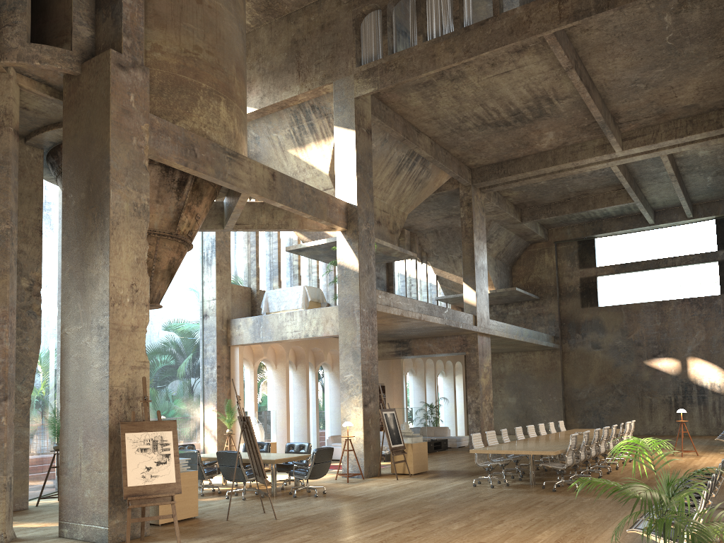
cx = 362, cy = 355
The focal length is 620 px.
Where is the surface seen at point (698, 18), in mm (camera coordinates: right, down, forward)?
(6889, -6901, 12705)

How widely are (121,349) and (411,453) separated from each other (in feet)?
25.7

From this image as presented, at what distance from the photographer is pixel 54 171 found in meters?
11.3

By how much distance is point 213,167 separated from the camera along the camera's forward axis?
10903 mm

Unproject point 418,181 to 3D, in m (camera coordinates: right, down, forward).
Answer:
(1.80, -5.52, 19.69)

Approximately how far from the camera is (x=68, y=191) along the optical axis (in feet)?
28.3

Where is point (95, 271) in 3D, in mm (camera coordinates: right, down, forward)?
(-3522, -1104, 8199)

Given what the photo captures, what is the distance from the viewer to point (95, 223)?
8.25 m

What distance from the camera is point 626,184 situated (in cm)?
2101

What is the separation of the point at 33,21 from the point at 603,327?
23.6 m

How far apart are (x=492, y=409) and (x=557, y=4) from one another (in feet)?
41.0

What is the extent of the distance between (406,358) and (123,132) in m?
17.8

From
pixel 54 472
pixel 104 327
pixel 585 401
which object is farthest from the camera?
pixel 54 472

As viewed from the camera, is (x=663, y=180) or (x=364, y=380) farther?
(x=663, y=180)

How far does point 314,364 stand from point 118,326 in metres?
12.3

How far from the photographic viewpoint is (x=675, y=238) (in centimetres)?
5192

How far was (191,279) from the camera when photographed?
202ft

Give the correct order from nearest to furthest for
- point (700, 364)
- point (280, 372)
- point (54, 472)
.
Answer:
point (280, 372), point (700, 364), point (54, 472)

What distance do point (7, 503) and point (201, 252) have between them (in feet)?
153

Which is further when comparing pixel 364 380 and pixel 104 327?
pixel 364 380

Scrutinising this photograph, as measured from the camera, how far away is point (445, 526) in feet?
27.6

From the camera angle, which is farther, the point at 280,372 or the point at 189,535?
the point at 280,372

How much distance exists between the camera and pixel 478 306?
20519 millimetres
